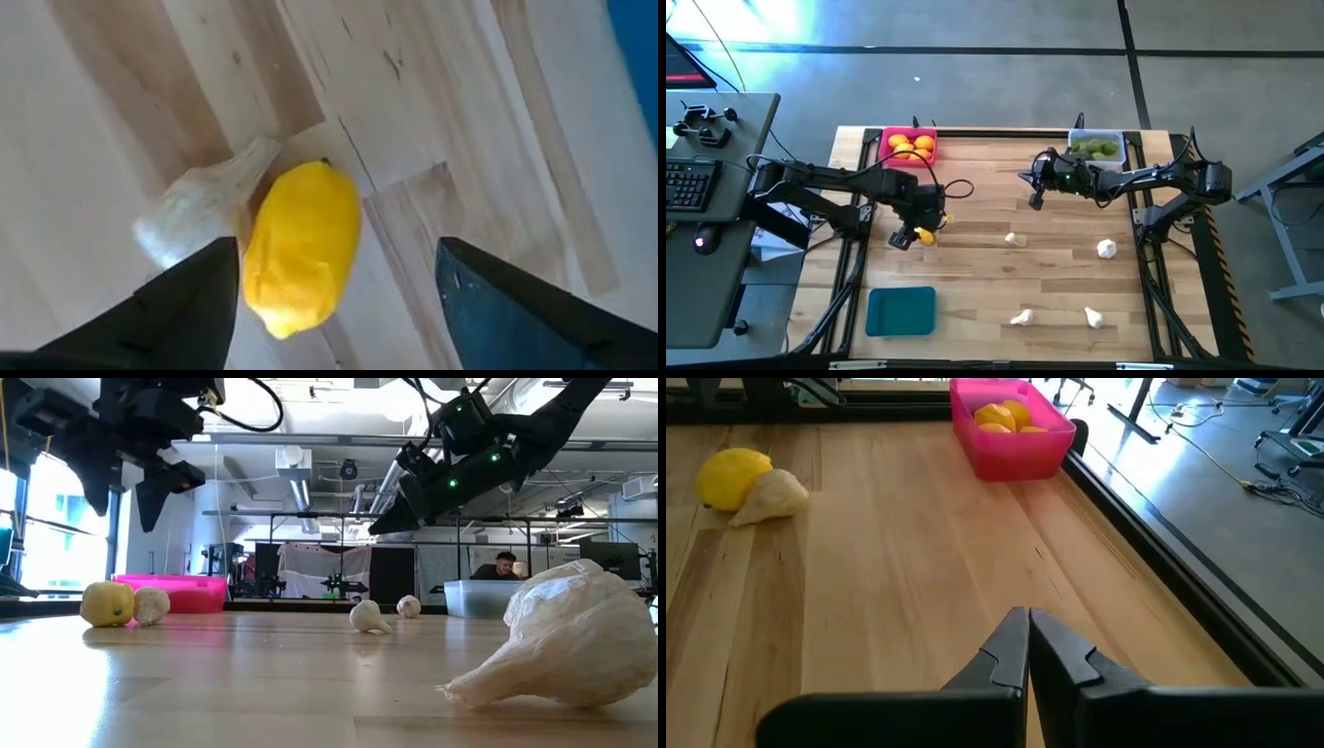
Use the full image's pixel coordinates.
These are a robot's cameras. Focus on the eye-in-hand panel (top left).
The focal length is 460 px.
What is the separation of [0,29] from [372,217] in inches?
7.11

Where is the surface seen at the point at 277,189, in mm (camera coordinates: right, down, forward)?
(-20, 2, 180)

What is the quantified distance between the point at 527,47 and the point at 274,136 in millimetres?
121

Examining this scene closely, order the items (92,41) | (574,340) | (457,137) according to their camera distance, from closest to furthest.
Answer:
(574,340)
(92,41)
(457,137)

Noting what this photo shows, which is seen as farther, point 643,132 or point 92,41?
point 643,132

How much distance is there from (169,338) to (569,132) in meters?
0.213

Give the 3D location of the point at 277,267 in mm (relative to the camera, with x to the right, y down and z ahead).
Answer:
(-19, 30, 169)

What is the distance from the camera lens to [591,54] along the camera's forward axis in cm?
21.5

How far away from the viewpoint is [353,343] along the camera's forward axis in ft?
0.743

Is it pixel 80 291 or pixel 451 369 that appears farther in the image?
pixel 451 369

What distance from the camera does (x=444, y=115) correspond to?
212mm

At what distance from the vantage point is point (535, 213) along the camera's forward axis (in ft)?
0.740

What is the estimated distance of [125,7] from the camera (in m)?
0.187

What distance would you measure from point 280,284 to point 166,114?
0.091 meters

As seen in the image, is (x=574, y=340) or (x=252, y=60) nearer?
(x=574, y=340)

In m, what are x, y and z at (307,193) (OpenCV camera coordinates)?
(-0.009, 0.003, 0.176)

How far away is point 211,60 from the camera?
0.195m

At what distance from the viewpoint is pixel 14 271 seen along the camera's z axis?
0.657ft

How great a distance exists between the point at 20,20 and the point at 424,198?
192 millimetres

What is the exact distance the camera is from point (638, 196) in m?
0.230

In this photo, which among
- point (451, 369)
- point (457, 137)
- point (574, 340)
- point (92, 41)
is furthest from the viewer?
point (451, 369)

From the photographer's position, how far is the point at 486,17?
8.12 inches

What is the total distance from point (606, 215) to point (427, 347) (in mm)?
108
